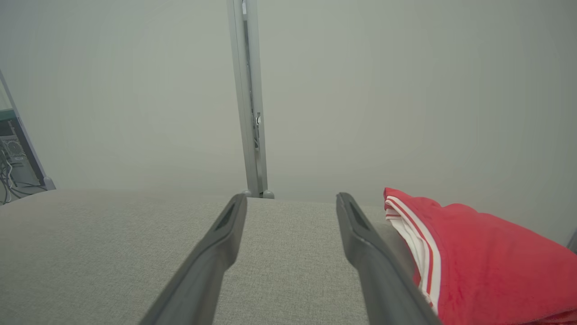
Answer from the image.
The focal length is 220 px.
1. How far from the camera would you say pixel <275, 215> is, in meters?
0.392 meters or so.
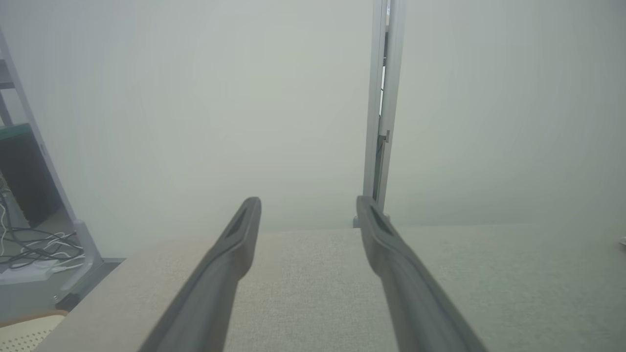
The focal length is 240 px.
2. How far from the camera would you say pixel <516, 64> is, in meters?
0.570 meters or so.
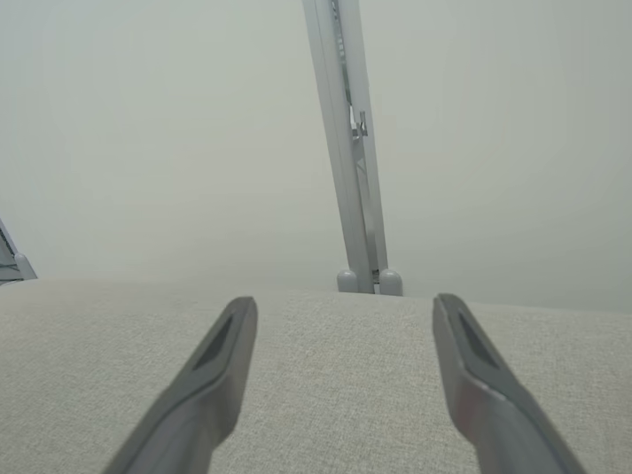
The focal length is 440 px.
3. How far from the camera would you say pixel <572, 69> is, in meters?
0.496 meters or so.
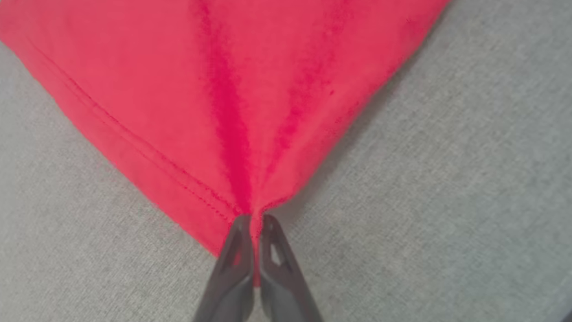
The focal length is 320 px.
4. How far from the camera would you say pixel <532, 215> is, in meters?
0.124 meters or so.
